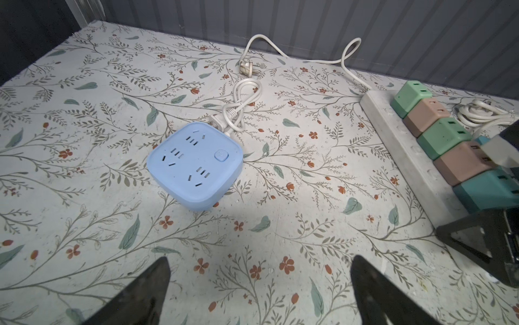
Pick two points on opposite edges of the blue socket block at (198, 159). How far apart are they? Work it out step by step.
Actual span: about 9.9 cm
Endpoints: (168, 193), (223, 133)
Apparent span = sqrt((223 - 168)^2 + (193 - 133)^2) = 81 px
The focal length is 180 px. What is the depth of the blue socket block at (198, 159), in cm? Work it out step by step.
Depth = focal length * actual span / apparent span = 180 * 9.9 / 81 = 22.0 cm
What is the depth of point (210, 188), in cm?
20.8
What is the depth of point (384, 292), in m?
0.07
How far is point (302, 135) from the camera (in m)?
0.32
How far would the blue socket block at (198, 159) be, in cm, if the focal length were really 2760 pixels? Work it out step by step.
Depth = focal length * actual span / apparent span = 2760 * 9.9 / 81 = 337.3 cm
